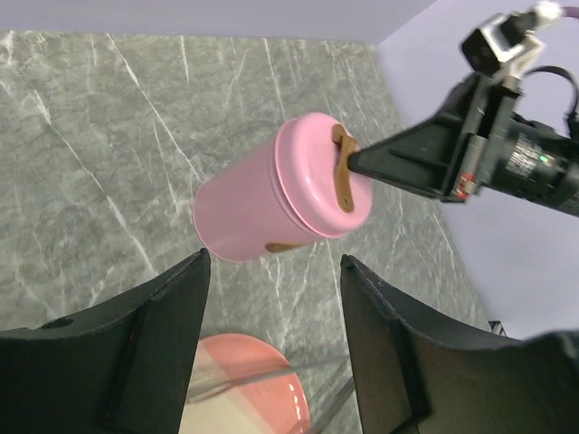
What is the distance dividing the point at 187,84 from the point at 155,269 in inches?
8.86

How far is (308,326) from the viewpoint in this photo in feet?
1.467

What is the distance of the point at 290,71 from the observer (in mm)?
558

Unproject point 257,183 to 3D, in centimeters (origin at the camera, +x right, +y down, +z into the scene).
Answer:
(-2.6, -2.9, 29.3)

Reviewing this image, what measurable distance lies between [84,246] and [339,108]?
0.470 m

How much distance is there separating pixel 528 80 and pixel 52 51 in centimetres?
74.8

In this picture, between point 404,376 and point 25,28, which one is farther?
point 25,28

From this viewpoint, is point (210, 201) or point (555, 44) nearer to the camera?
point (210, 201)

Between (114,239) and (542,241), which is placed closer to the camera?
(114,239)

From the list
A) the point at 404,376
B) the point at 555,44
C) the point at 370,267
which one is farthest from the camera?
the point at 555,44

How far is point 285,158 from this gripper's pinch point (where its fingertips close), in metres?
0.138

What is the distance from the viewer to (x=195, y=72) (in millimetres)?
434

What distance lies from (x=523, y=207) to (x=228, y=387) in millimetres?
687

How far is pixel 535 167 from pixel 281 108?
346 millimetres

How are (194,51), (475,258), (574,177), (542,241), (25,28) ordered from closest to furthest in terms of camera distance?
(574,177) → (25,28) → (194,51) → (542,241) → (475,258)

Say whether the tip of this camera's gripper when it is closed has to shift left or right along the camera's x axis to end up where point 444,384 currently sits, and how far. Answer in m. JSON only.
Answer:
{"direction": "right", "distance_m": 0.029}

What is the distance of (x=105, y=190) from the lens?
0.328 metres

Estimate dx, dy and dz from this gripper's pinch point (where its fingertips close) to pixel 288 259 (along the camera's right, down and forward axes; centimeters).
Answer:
(0.6, 3.3, 30.4)

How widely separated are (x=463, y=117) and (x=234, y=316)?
290 millimetres

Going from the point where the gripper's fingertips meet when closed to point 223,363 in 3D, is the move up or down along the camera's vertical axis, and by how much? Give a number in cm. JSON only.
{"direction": "down", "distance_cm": 12.5}

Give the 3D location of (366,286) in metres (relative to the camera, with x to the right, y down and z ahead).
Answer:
(0.024, 0.020, 0.106)

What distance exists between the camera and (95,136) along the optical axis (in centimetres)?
33.5

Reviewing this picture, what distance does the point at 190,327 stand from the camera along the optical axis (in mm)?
122

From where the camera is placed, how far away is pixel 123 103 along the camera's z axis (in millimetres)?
362

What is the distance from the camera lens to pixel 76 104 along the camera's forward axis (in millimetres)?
331

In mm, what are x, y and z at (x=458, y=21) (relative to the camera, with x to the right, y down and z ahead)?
(335, -391, 691)

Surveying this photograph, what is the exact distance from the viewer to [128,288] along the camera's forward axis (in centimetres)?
32.0
